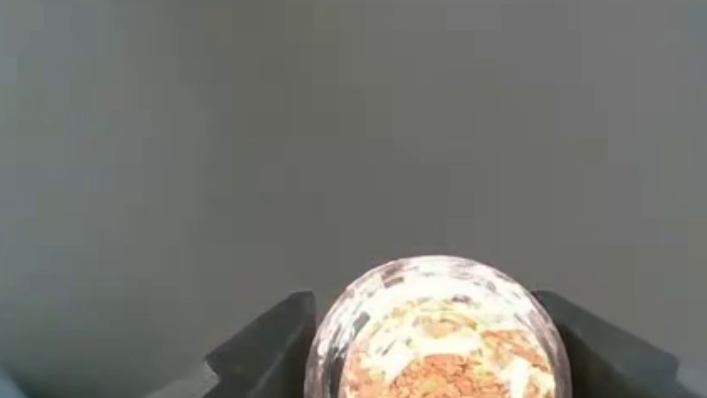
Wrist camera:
Input: Taking 2 inches as the threshold, is the spot at pixel (x=402, y=291) beyond it from the camera? Return a boolean.
Output: True
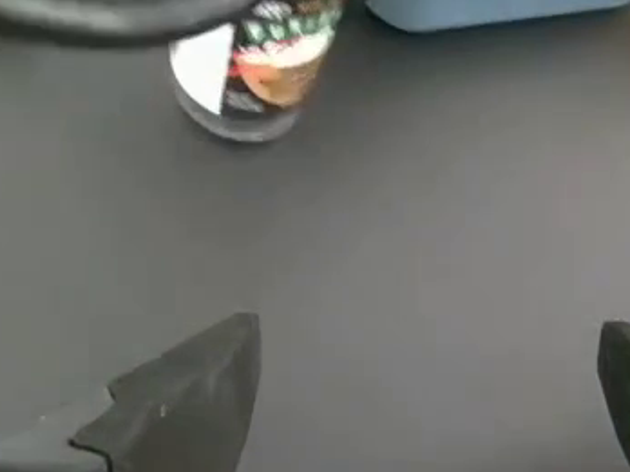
Input: Taking 8.6 inches as the threshold, is the spot at pixel (x=183, y=351) beyond it from the camera? Return a boolean.
Output: False
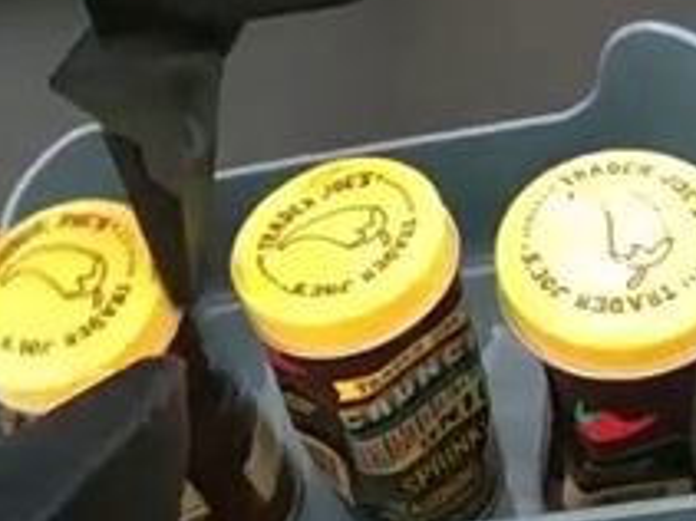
Input: Taking 7 inches as the threshold, is the spot at pixel (x=100, y=219) beyond it from the camera? Return a boolean.
Output: True
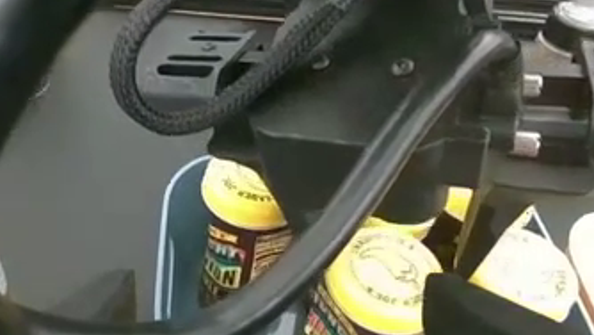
Input: Taking 14 inches as the threshold, is the spot at pixel (x=283, y=237) beyond it from the camera? Return a boolean.
Output: False
